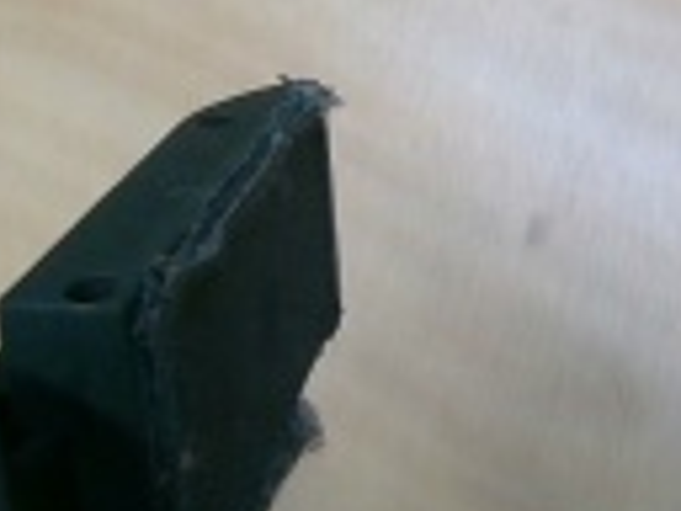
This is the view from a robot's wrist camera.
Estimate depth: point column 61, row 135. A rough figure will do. around 0.16 m
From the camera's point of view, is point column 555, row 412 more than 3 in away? yes
